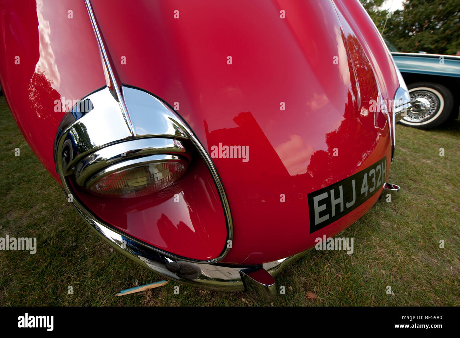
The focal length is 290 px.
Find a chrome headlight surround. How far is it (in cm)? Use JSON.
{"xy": [124, 146], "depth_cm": 44.3}
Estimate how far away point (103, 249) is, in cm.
99.9
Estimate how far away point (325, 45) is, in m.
0.622
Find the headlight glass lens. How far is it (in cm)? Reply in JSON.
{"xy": [139, 179], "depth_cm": 49.3}
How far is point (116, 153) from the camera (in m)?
0.443
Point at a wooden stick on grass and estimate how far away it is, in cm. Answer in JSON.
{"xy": [142, 287], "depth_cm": 86.5}
